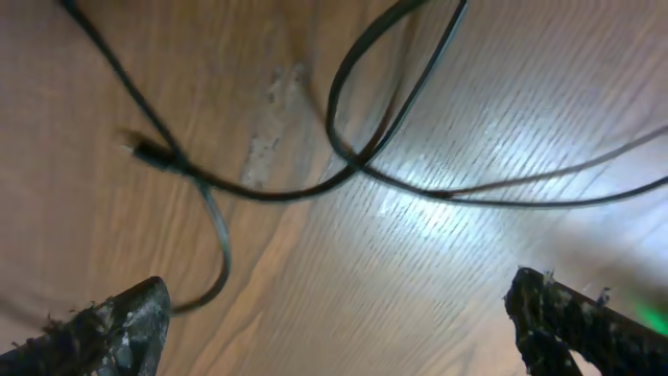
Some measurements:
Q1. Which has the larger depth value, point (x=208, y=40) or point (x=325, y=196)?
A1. point (x=325, y=196)

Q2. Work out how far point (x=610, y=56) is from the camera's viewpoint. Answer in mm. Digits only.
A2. 192

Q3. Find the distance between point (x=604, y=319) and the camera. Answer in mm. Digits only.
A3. 68

